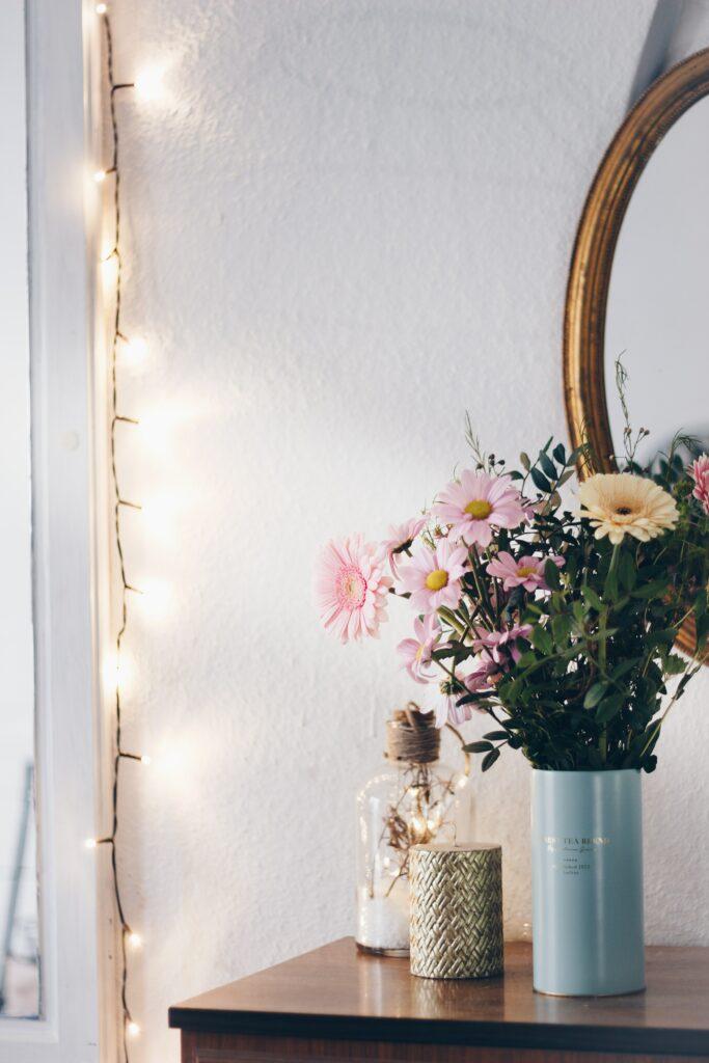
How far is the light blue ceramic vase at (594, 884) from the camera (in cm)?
176.7
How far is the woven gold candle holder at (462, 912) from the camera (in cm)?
184.5
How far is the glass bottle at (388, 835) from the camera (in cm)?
198.3
